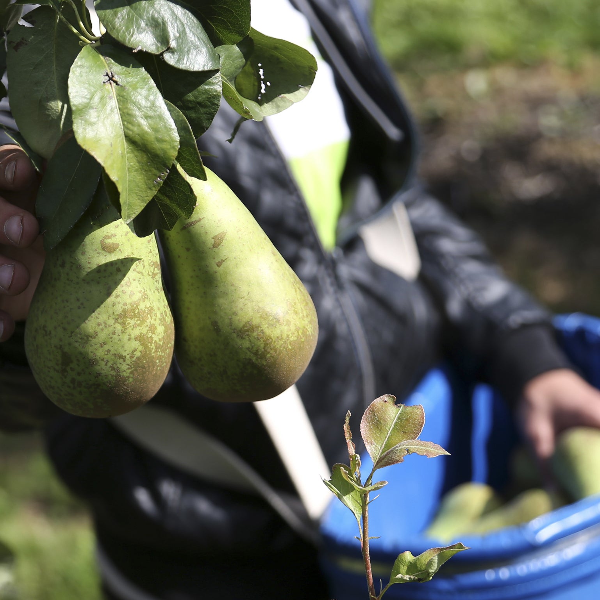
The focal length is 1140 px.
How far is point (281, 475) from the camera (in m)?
0.869
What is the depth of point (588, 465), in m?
1.004
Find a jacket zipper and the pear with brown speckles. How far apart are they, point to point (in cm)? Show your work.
Jacket zipper: pixel (337, 286), depth ≈ 88.0 cm
Pear with brown speckles: pixel (234, 301), depth ≈ 53.4 cm
Offset across the image ≈ 5.7 cm
Depth offset = 88.0 − 53.4 = 34.6 cm
Straight-line distance = √(offset across the image² + depth offset²) = √(5.7² + 34.6²) = 35.1 cm
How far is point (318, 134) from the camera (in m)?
0.963
